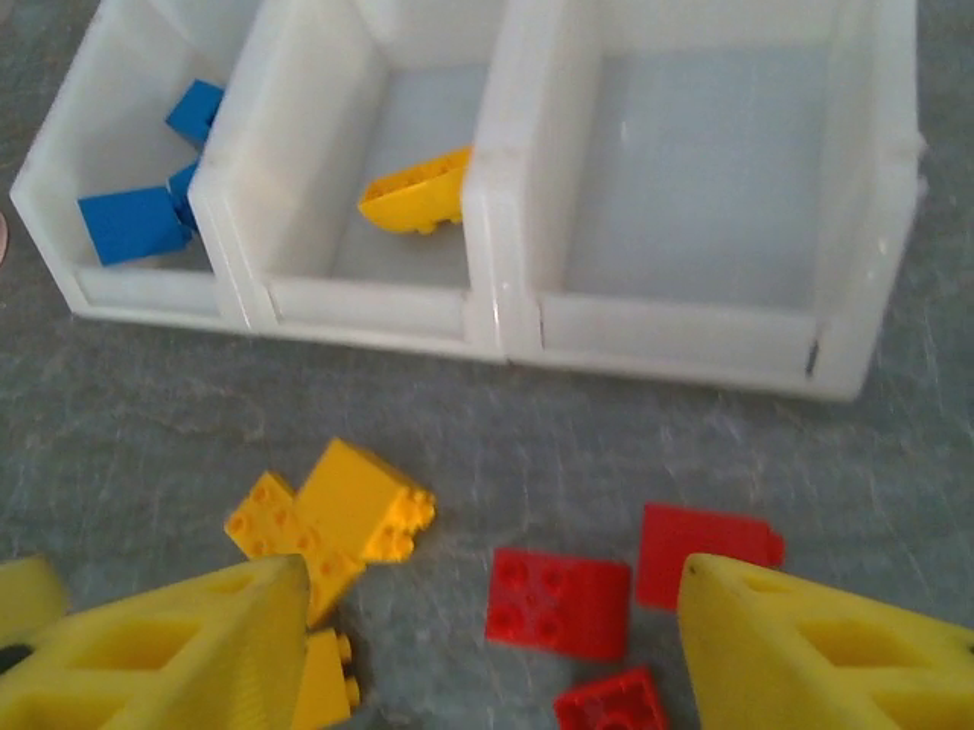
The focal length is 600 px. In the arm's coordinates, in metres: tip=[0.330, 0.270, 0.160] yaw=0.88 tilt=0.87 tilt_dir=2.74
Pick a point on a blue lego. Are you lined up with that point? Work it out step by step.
Blue lego: at (133, 224)
Going straight down, the gripper lands at: (611, 585)
Offset right in the picture ≈ -0.212 m
Offset up in the picture ≈ 0.164 m
Picture right, in the arm's axes = (cos(yaw), sin(yaw)) = (cos(0.88), sin(0.88)) = (0.637, 0.771)
Picture up, in the arm's axes = (-sin(yaw), cos(yaw)) = (-0.771, 0.637)
Move = offset right · picture right + offset up · picture up = -0.212 · (0.637, 0.771) + 0.164 · (-0.771, 0.637) = (-0.261, -0.059) m
New position = tip + move = (0.330, 0.270) + (-0.261, -0.059) = (0.069, 0.211) m
Length of the move = √((-0.261)² + (-0.059)²) = 0.268 m
Lined up (within 0.02 m)? 0.268 ≥ 0.02, so no
